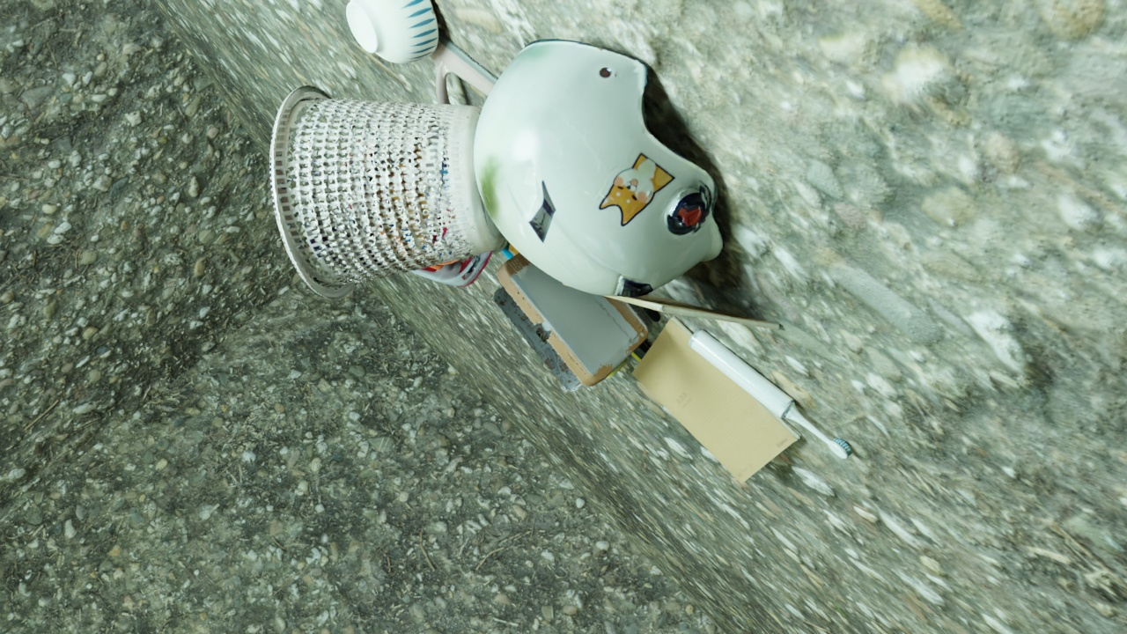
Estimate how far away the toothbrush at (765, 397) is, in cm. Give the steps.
Edge pixels: (692, 334), (846, 457)
True span across the line of sight ~ 22.6 cm
Span in pixels = sqrt((846 - 692)**2 + (457 - 334)**2) = 197 px
Focal length ~ 810 px
Distance = focal length * true span / span in pixels = 810 * 22.6 / 197 = 92.9 cm
